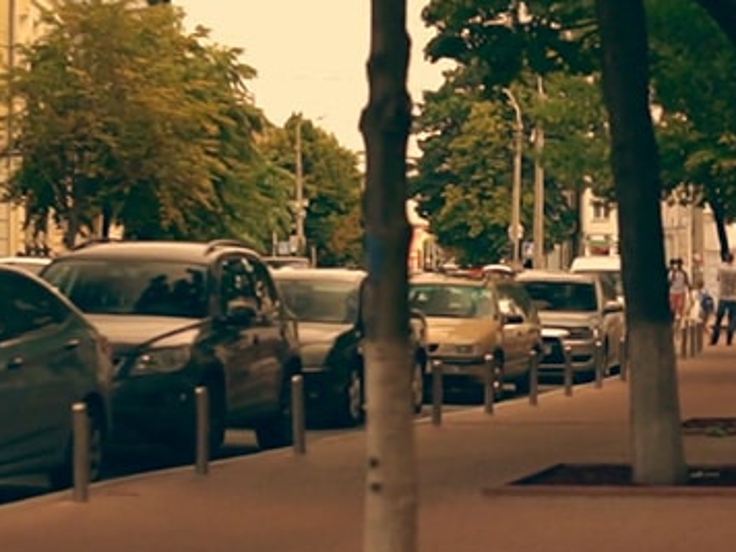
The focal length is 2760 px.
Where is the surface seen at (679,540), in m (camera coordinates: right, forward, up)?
(1.72, 15.21, -1.46)

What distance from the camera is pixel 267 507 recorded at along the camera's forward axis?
17.8 metres

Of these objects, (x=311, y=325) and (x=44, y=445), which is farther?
(x=311, y=325)

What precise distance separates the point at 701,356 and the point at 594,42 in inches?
975

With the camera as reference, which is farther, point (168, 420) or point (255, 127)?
point (255, 127)

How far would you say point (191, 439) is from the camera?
22.2 meters

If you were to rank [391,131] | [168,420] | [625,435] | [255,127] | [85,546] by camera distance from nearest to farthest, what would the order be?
[391,131] → [85,546] → [168,420] → [625,435] → [255,127]

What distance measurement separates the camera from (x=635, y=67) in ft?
61.2

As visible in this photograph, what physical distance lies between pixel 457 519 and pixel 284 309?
8439 millimetres

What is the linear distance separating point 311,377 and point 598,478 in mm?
8720

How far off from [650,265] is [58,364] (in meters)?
4.04

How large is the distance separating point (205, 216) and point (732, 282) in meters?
17.3

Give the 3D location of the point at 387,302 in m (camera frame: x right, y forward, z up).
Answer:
(0.08, 11.02, -0.11)

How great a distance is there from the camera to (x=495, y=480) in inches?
788

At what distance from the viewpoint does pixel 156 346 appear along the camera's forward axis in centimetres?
2188

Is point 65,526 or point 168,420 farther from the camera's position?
point 168,420

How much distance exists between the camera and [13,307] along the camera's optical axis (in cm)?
1824

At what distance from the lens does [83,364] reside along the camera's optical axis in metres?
18.9

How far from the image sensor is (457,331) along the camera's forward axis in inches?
1380

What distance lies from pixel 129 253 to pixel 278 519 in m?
7.32

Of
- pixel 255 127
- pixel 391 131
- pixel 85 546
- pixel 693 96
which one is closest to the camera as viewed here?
pixel 391 131

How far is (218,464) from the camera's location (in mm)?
21516

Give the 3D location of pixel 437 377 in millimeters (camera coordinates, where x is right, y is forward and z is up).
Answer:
(697, 27742, -1019)
